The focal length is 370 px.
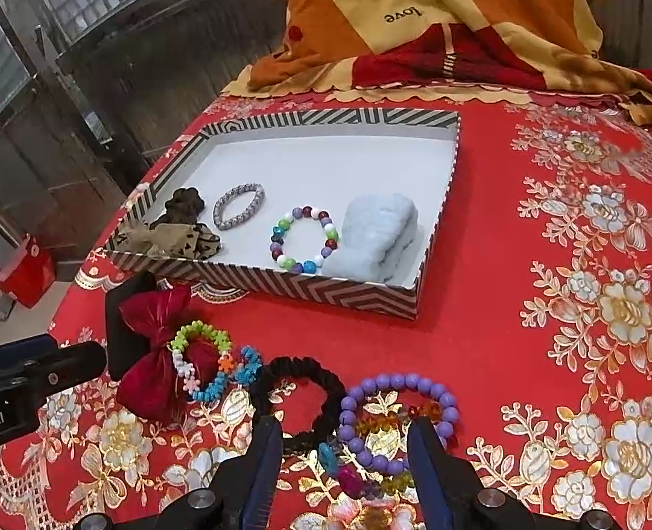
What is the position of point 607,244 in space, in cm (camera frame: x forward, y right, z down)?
(24.4, 22.9, -2.8)

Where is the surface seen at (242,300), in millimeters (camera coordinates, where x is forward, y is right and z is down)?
(294, -67, 28)

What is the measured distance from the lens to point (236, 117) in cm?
55.1

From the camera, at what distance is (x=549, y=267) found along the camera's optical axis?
244 millimetres

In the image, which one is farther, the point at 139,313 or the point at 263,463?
the point at 139,313

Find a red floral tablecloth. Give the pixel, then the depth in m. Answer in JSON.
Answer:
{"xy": [607, 279], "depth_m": 0.224}

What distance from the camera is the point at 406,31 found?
1.630 feet

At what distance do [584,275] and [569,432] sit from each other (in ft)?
0.40

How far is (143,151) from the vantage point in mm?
1166

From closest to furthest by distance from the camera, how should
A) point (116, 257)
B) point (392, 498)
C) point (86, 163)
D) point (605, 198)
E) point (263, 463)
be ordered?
point (263, 463)
point (392, 498)
point (605, 198)
point (116, 257)
point (86, 163)

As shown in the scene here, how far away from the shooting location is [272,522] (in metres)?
0.18

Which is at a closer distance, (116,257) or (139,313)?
(139,313)

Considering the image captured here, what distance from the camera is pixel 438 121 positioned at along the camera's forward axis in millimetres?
351

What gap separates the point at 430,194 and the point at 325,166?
0.12 meters

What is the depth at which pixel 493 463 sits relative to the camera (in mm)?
172

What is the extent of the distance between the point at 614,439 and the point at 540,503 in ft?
0.21

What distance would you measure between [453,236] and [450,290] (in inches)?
2.12

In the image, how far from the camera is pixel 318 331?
258mm

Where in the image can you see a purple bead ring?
(396,418)
